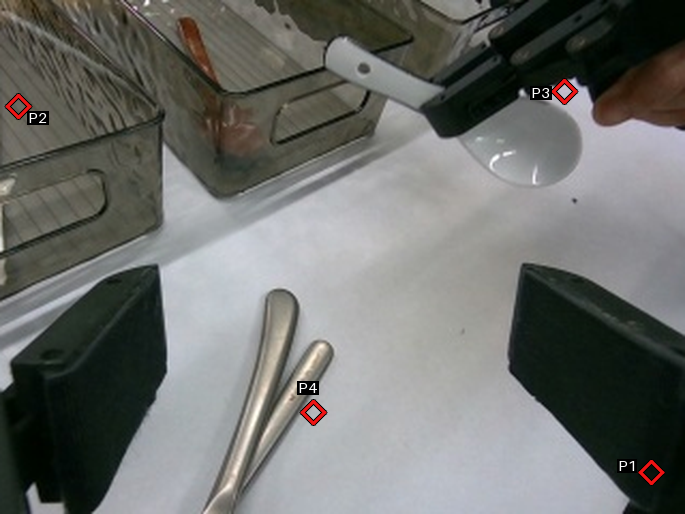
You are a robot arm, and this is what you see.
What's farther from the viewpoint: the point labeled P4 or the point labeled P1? the point labeled P4
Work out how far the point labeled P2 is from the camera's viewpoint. 11.2 inches
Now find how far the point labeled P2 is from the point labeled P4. 10.6 inches
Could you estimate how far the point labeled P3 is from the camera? 19.1 inches
